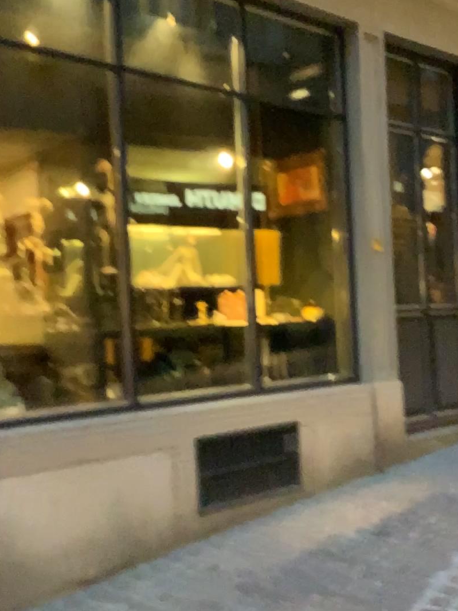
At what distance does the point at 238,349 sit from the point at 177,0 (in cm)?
171

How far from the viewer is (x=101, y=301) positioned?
13.5 ft

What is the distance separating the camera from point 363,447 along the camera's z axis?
4912 millimetres

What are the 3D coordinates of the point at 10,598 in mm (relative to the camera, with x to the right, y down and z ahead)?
(-791, 1060, 3317)

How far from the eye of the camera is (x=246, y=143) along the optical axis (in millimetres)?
4542

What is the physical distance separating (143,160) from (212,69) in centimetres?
67

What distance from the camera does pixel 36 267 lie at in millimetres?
4132

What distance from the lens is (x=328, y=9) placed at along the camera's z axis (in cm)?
499

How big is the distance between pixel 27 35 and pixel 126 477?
6.71 ft

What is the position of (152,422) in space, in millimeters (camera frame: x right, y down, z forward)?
(-324, 492, 3884)

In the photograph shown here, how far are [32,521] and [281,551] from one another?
3.53 feet

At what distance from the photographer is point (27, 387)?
4.07 metres

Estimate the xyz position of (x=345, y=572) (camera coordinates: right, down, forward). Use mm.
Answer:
(445, 1020, 3543)

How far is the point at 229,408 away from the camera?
13.9 feet

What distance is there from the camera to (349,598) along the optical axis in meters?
3.28

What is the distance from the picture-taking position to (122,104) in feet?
13.1
